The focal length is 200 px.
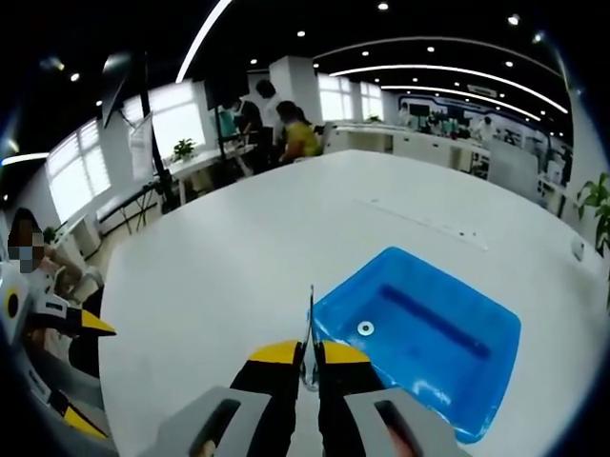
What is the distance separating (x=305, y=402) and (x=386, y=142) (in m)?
3.774

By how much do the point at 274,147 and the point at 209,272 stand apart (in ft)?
7.154

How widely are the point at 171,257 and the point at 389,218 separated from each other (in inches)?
16.57

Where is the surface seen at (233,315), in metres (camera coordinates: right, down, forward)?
(-0.085, 0.083, 0.211)

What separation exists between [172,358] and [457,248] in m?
0.422

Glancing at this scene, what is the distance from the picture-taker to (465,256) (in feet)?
0.794

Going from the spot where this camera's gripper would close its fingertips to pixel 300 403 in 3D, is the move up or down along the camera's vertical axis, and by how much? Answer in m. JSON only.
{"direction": "down", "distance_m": 0.071}

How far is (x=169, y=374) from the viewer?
14.2 cm

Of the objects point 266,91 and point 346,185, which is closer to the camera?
point 346,185

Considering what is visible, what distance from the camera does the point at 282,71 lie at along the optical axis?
2792mm

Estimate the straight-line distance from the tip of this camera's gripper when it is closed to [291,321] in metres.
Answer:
0.081

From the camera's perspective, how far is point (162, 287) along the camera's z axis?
0.256 metres

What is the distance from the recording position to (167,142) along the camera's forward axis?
2.836 m

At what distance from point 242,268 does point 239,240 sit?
0.080m

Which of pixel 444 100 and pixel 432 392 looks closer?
pixel 432 392

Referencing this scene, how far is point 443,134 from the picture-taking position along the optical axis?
128.86 inches

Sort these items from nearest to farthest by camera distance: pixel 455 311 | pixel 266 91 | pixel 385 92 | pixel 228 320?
pixel 455 311 < pixel 228 320 < pixel 266 91 < pixel 385 92

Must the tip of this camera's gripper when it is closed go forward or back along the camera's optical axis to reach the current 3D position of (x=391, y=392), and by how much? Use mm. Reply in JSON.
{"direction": "back", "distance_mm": 75}

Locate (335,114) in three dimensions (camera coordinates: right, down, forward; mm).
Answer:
(676, -3191, 4242)

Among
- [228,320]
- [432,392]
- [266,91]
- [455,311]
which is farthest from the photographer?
[266,91]

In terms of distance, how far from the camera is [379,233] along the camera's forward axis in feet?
1.037

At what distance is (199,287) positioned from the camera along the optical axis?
0.252m

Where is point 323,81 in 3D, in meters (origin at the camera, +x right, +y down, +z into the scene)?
(0.382, -3.909, 3.701)

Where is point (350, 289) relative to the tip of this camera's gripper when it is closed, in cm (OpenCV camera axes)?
(3.3, -2.1, 4.4)

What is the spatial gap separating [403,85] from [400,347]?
6.372 meters

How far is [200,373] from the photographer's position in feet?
0.488
